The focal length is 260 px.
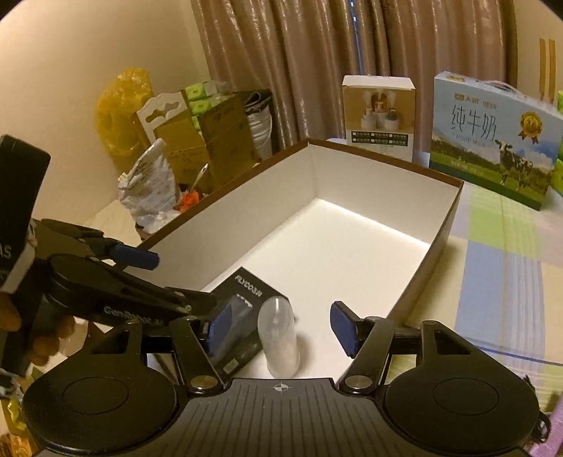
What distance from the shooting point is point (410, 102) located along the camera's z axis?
0.369 metres

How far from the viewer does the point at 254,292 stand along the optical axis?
28.2 cm

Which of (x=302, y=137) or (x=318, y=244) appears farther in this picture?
(x=302, y=137)

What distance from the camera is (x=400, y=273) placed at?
0.315 metres

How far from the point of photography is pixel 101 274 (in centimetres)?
13.3

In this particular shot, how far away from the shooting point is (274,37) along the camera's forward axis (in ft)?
3.681

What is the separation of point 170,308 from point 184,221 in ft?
0.530

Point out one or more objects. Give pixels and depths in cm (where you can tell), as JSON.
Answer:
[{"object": "clear cap", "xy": [280, 338]}, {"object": "big box", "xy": [387, 158], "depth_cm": 31.2}, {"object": "shaver box", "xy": [253, 295], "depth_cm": 27.9}]

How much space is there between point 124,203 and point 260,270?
0.815 m

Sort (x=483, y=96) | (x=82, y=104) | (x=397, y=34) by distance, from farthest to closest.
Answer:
(x=82, y=104) > (x=397, y=34) > (x=483, y=96)

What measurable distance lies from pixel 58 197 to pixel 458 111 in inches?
65.10

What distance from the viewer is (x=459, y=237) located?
33.8 centimetres

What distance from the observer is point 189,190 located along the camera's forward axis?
43.44 inches

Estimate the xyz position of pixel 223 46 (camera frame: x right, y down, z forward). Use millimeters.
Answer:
(-374, -1300, 1352)

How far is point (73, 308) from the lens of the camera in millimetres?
120

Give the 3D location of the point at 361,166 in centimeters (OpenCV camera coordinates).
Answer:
(11.5, -10.9, 35.1)

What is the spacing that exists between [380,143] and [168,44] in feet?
5.440

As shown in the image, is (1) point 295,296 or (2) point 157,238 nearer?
(2) point 157,238
